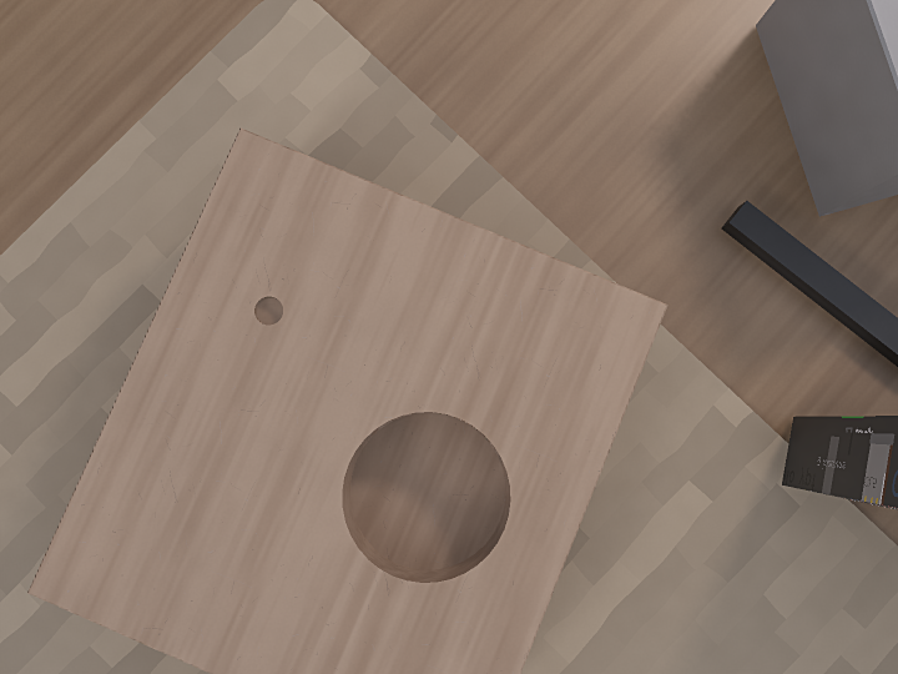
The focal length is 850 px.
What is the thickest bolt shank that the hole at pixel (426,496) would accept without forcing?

47 mm

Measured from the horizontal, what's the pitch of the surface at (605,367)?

0°

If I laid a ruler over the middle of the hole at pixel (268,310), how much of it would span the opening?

8 mm

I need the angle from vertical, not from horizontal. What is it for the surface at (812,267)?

90°

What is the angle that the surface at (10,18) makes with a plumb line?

90°

